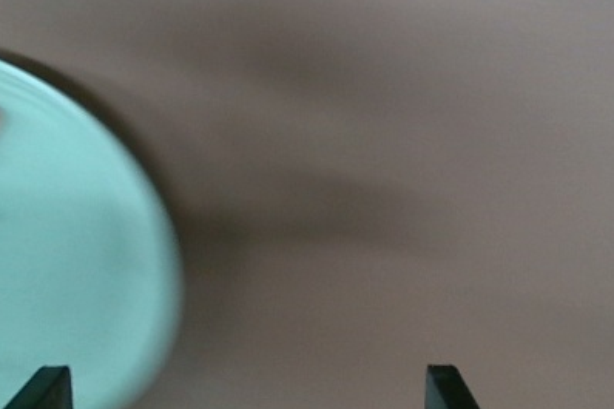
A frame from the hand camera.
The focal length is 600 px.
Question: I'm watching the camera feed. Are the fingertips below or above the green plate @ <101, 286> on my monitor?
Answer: below

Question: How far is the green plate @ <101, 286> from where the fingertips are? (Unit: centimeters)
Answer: 14.1

